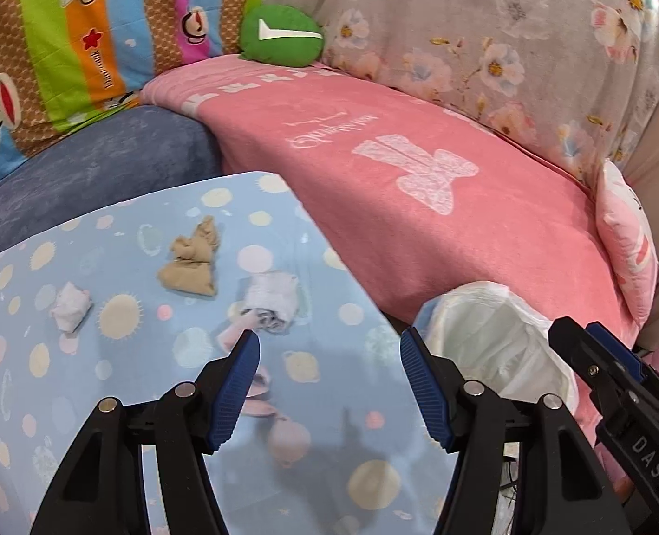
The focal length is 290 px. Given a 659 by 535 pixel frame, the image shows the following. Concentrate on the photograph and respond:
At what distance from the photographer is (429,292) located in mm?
465

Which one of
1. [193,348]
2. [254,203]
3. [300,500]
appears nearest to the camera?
[300,500]

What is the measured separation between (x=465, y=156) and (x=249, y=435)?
696mm

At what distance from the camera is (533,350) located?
0.356 metres

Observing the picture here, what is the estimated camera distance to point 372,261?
0.501m

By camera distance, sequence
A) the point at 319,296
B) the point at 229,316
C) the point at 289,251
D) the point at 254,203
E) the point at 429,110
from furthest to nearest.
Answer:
the point at 429,110 > the point at 254,203 > the point at 289,251 > the point at 319,296 > the point at 229,316

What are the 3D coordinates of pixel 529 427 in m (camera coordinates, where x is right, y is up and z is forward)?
(0.062, -0.050, 0.062)

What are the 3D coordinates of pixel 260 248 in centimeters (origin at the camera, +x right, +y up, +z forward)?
(-9.3, 2.5, 37.6)

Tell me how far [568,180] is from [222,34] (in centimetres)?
137.5

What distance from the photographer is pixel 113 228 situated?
34.8 cm

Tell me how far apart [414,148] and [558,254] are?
38.0cm

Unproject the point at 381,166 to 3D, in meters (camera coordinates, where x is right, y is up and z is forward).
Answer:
(0.090, 0.176, 0.472)

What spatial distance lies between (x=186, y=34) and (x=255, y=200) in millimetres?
814

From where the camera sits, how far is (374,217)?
455 mm

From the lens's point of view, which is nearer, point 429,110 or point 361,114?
point 361,114

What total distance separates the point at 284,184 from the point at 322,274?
0.684 feet

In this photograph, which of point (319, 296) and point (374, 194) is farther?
point (374, 194)

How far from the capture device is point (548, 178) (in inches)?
25.42

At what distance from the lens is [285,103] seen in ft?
2.069

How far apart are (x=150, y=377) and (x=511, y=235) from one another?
1.876ft

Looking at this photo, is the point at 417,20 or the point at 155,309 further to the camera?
the point at 417,20

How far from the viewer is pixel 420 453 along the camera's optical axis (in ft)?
0.774

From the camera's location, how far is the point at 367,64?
35.68 inches
